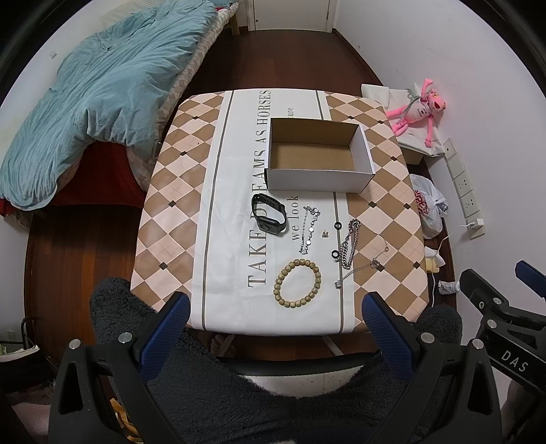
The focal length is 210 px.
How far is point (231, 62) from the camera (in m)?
1.238
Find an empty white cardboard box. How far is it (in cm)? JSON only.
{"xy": [319, 155], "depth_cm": 39.9}
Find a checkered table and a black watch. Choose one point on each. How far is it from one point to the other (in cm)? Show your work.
Checkered table: pixel (171, 212), depth ≈ 36.5 cm
Black watch: pixel (270, 219), depth ≈ 32.7 cm
Offset across the image ≈ 19.2 cm
Depth offset = 36.5 − 32.7 = 3.8 cm
Distance = √(offset across the image² + depth offset²) = √(19.2² + 3.8²) = 19.6 cm
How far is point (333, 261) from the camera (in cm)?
33.9
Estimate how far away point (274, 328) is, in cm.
30.8
